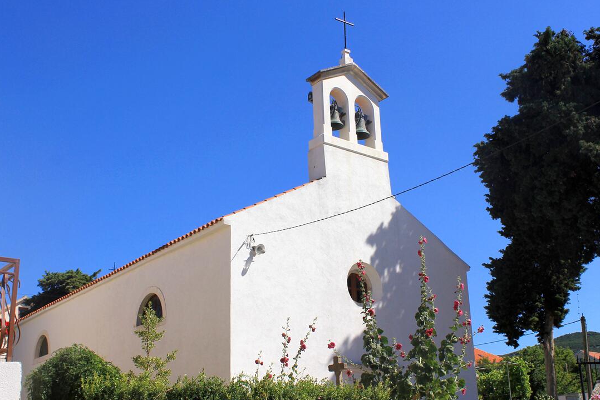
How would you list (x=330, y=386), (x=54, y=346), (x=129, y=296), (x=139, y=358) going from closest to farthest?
1. (x=330, y=386)
2. (x=139, y=358)
3. (x=129, y=296)
4. (x=54, y=346)

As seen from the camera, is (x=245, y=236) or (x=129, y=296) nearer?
(x=245, y=236)

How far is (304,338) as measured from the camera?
12.5 metres

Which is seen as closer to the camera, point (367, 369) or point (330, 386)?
point (330, 386)

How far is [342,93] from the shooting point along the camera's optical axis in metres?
15.7

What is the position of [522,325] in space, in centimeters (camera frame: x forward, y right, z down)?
(1685, 631, 356)

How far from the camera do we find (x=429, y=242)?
52.0 feet

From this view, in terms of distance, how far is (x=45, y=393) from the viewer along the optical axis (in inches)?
422

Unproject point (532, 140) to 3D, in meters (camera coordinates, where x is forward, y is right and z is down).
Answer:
(15.05, 5.88, -1.50)

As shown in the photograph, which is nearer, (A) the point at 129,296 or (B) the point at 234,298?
(B) the point at 234,298

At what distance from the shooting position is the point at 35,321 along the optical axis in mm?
20284

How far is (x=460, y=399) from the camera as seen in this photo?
47.5 feet

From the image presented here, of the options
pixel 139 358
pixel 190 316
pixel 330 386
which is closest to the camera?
pixel 330 386

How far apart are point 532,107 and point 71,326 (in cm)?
1428

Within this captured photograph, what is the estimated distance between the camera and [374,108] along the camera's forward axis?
16293 mm

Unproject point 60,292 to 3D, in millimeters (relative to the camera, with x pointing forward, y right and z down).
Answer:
(33205, -13223, 5116)

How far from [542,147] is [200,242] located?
8.74 metres

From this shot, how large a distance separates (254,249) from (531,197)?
7606mm

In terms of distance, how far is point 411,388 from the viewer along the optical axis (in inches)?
396

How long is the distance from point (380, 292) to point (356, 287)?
61 centimetres

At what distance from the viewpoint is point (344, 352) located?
13167mm

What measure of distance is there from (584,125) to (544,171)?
4.60 ft

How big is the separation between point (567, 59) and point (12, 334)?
569 inches
